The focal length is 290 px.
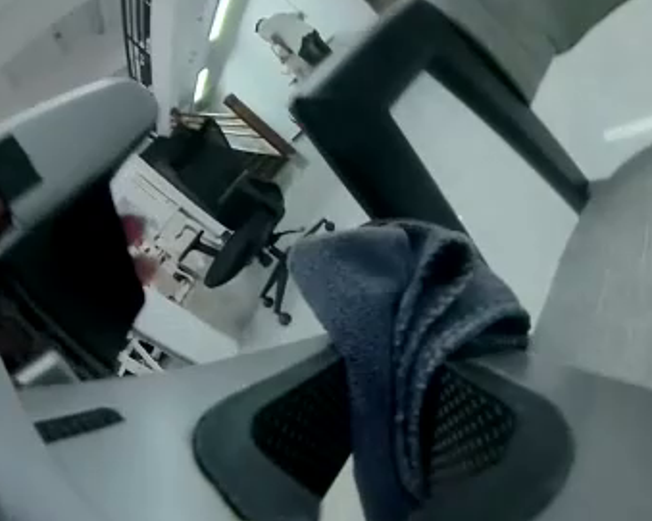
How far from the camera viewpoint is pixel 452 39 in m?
0.128

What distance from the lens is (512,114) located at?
0.495 ft

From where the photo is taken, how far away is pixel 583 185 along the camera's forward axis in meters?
0.190

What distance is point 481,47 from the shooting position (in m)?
0.130

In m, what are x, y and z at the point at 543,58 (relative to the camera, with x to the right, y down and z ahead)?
(0.158, -0.144, 0.139)

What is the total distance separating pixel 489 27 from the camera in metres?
0.126

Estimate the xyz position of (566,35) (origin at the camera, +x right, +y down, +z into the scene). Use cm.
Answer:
(18.3, -16.8, 12.9)

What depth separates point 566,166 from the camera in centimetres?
17.9

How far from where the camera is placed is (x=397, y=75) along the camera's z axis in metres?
0.130

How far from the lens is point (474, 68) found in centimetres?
13.6

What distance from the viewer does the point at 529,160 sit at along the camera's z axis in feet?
0.569
